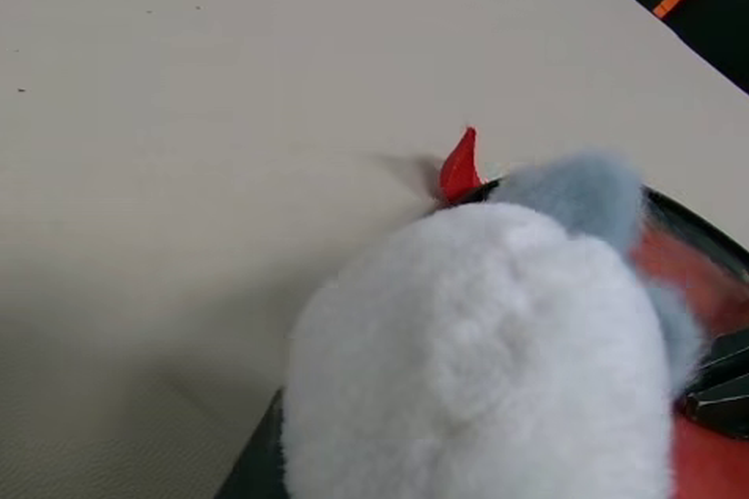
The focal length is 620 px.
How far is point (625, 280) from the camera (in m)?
0.066
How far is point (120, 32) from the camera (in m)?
0.172
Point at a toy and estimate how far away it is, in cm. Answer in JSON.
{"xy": [491, 439], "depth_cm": 5.6}
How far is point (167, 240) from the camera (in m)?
0.136
